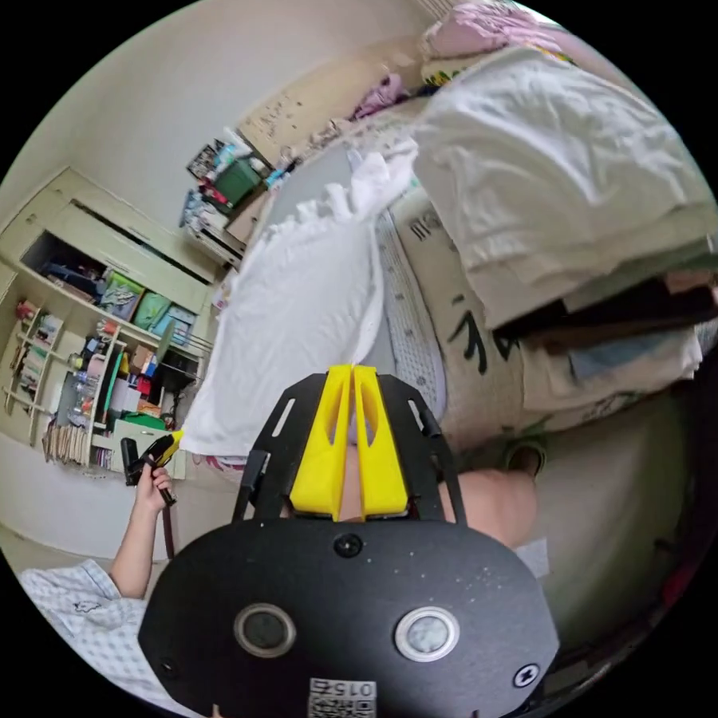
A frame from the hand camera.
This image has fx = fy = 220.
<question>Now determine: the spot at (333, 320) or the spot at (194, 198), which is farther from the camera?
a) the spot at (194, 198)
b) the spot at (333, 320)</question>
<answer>a) the spot at (194, 198)</answer>
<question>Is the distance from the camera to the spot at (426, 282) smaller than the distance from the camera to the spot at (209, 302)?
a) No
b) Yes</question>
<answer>b) Yes</answer>
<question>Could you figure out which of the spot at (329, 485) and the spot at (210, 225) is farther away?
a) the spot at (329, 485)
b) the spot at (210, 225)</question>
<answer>b) the spot at (210, 225)</answer>
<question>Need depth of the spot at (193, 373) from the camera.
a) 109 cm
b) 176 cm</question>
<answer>b) 176 cm</answer>
